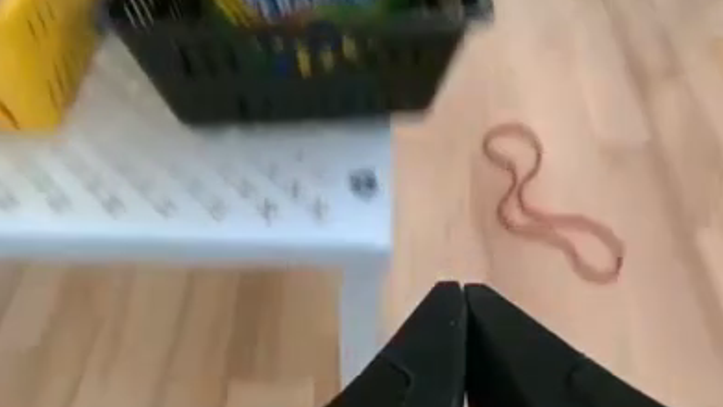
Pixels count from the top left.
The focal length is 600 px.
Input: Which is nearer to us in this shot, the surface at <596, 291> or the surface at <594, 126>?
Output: The surface at <596, 291>.
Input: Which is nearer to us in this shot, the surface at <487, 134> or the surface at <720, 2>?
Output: The surface at <487, 134>.
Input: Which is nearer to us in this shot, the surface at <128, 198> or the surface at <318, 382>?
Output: The surface at <128, 198>.
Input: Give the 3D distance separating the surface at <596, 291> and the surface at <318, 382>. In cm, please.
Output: 16.6 cm.
